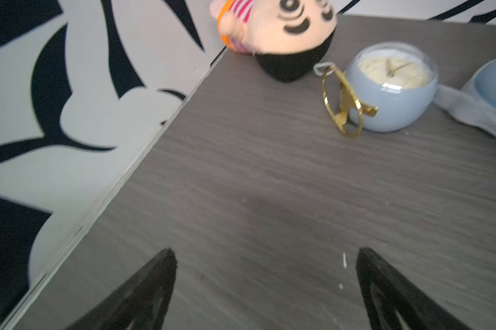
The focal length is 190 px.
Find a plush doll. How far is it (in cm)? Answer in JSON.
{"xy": [278, 25], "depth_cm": 21.5}
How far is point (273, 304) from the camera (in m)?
0.144
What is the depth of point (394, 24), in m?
0.320
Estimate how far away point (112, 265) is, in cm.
18.0
